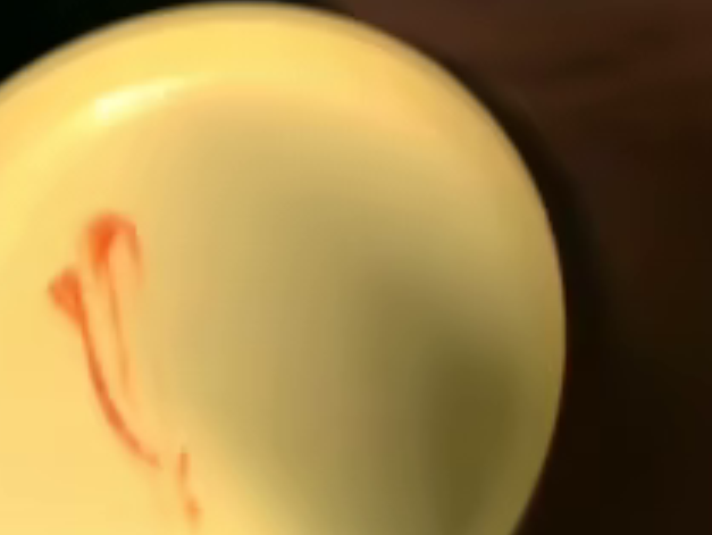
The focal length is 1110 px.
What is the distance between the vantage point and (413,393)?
0.870ft

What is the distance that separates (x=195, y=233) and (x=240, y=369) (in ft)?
0.130

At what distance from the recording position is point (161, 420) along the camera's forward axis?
0.273 metres

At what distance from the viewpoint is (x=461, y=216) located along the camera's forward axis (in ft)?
0.902

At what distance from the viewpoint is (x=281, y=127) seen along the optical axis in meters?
0.298

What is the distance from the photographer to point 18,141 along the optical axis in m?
0.297

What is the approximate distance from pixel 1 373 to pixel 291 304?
76 mm

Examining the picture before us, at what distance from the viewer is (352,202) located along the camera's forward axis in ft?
0.945

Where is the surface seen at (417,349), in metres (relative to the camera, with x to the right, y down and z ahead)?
(0.014, 0.019, 0.269)

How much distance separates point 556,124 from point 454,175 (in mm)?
57

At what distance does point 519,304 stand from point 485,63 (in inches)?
3.94

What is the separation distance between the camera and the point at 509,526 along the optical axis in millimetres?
231

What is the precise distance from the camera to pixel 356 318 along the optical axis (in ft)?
0.907

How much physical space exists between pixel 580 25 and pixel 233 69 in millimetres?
109

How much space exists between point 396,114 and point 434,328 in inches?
2.25

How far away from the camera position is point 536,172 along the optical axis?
313 millimetres

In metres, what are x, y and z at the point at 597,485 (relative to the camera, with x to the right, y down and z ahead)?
(0.059, 0.053, 0.276)

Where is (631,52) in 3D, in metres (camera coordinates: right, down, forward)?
(0.082, -0.064, 0.328)
